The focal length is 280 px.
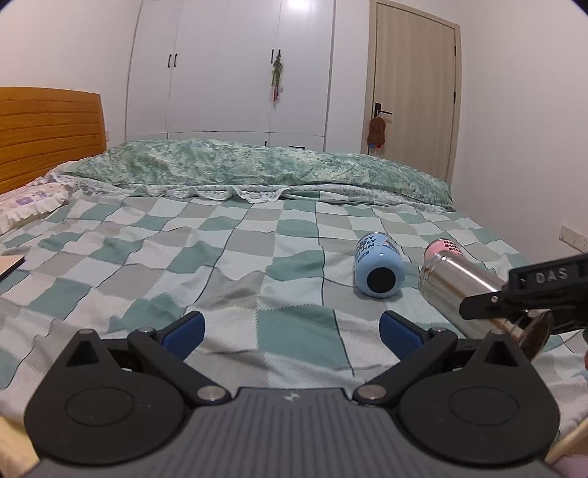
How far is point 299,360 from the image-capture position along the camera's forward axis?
269mm

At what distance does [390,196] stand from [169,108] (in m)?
1.88

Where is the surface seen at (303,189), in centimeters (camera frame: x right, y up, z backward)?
(3.7, 19.5, -93.8)

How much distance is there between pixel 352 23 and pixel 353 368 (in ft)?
7.93

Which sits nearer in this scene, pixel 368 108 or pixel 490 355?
pixel 490 355

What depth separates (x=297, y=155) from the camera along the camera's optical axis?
104.3cm

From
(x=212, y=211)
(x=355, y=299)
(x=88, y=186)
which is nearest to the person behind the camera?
(x=355, y=299)

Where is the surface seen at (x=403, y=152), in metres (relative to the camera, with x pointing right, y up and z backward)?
(0.936, 0.784, -2.094)

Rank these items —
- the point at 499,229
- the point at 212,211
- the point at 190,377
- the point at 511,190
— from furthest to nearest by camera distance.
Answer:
the point at 499,229 → the point at 511,190 → the point at 212,211 → the point at 190,377

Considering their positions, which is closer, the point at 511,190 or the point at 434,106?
the point at 511,190

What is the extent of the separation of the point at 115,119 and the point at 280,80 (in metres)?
1.37

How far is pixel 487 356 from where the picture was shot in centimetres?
6.6

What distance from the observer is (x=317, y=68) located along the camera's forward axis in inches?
71.34

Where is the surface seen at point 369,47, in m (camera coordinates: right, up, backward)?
(0.620, 1.603, -1.742)

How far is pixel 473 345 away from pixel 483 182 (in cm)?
231.4

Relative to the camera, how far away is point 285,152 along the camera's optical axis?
3.460 feet

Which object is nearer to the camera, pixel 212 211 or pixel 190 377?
pixel 190 377

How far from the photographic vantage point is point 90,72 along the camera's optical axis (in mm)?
1237

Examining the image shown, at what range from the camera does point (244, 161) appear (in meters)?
1.04

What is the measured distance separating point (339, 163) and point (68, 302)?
3.173 feet

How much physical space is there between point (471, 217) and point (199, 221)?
215.8 cm

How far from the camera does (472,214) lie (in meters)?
1.93

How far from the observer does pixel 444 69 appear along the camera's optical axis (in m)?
1.79
